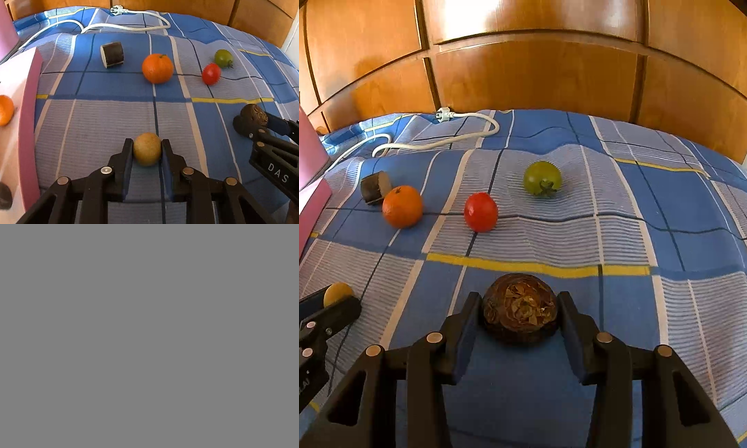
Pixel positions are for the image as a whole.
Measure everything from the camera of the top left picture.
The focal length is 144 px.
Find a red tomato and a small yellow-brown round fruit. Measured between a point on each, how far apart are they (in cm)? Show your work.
Red tomato: at (211, 73), depth ≈ 17.1 cm
Small yellow-brown round fruit: at (147, 148), depth ≈ 10.6 cm
Difference in the image plane ≈ 11.1 cm
Depth difference = 17.1 − 10.6 = 6.5 cm
Straight-line distance = √(difference in the image plane² + depth difference²) = √(11.1² + 6.5²) = 12.9 cm
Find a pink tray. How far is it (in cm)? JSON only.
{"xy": [29, 106], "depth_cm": 11.9}
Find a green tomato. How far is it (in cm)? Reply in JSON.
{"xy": [224, 59], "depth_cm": 19.8}
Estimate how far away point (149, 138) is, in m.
0.110
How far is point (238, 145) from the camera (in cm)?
12.9
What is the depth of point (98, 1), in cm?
30.7
